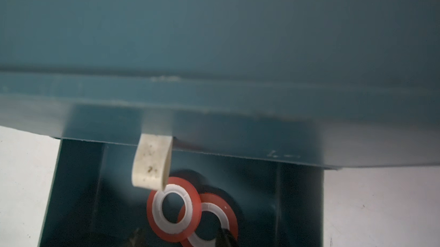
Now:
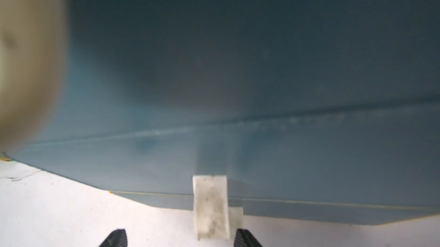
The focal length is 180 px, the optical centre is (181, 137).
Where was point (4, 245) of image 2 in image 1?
out of view
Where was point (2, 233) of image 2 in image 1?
out of view
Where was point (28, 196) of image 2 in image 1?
out of view
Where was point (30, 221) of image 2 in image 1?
[9, 161]
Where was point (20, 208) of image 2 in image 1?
out of view
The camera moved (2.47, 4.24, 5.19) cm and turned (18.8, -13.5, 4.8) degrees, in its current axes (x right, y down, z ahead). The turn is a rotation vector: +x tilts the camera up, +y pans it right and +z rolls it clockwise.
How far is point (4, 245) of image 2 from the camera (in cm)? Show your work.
Same point in image 1: out of view, so can't triangulate
Estimated depth ≈ 27.1 cm
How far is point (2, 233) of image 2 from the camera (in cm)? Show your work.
Same point in image 1: out of view, so can't triangulate
Estimated depth ≈ 28.5 cm
